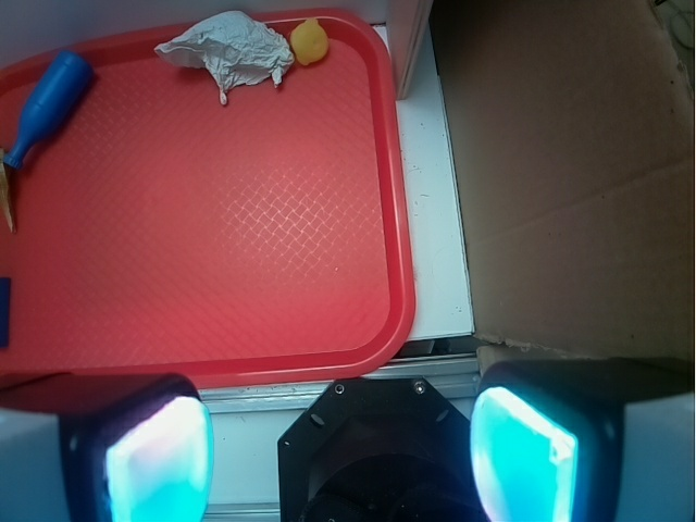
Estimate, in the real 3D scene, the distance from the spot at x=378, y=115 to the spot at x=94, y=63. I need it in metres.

0.274 metres

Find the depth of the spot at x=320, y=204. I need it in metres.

0.314 metres

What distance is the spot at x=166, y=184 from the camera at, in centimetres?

31.4 centimetres

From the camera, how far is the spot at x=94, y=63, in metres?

0.317 metres

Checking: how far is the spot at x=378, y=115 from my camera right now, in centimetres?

30.8 centimetres

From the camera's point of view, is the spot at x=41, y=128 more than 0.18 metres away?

yep

